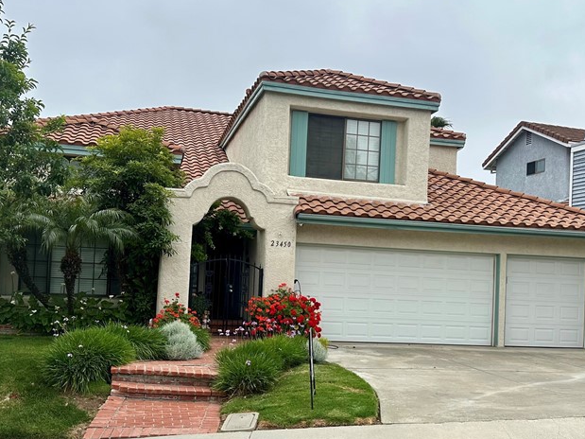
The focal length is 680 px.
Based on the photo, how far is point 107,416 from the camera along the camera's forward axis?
8852 mm

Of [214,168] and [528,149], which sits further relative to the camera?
[528,149]

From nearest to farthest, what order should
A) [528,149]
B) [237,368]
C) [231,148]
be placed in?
[237,368] → [231,148] → [528,149]

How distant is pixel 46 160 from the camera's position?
10056mm

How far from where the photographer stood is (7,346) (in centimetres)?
1147

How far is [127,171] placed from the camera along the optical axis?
13.5 metres

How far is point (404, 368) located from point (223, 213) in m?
5.42

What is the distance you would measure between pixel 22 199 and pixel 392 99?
9.09 metres

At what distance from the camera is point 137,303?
44.3 feet

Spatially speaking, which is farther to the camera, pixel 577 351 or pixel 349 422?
pixel 577 351

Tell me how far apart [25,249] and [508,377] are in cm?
1030

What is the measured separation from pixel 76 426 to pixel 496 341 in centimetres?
1033

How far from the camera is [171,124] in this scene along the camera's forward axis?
22722mm

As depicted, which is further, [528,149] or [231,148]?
[528,149]

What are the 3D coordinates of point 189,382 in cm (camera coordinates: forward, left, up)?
(1010, 154, -244)

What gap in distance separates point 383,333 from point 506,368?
3703 millimetres

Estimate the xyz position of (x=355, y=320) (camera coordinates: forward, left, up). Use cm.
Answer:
(1532, -143, -228)

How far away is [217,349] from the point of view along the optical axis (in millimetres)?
12388

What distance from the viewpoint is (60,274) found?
50.6 ft

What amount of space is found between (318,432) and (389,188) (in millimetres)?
9375

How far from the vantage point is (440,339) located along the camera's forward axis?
15.6 metres

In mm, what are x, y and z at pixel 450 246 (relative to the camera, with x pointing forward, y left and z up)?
(15713, -3651, -630)

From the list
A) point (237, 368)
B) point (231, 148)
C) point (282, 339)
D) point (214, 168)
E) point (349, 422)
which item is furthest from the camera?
point (231, 148)
